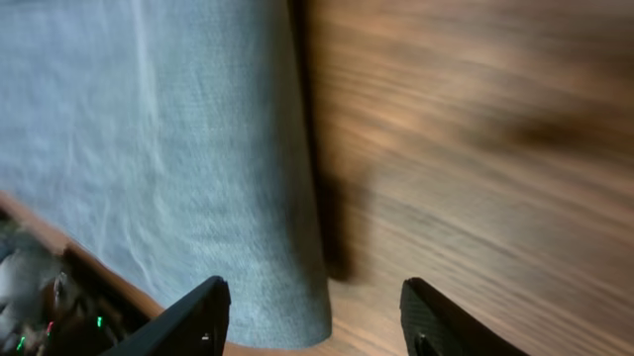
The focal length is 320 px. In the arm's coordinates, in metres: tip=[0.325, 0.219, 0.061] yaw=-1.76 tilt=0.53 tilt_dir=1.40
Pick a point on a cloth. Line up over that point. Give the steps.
Cloth: at (198, 148)
Where the gripper would land: (391, 196)
Offset right in the picture ≈ -0.084 m
Offset up in the picture ≈ 0.020 m
Picture right, in the arm's axes = (cos(yaw), sin(yaw)) = (cos(-1.76), sin(-1.76)) = (-0.188, -0.982)
Picture up, in the arm's axes = (-sin(yaw), cos(yaw)) = (0.982, -0.188)
Move = offset right * picture right + offset up * picture up = -0.084 * (-0.188, -0.982) + 0.020 * (0.982, -0.188) = (0.035, 0.079) m
New position = tip + move = (0.325, 0.219) + (0.035, 0.079) = (0.360, 0.298) m
Length of the move = sqrt(0.035^2 + 0.079^2) = 0.086 m
Lined up already (within 0.02 m)? 0.086 >= 0.02, so no
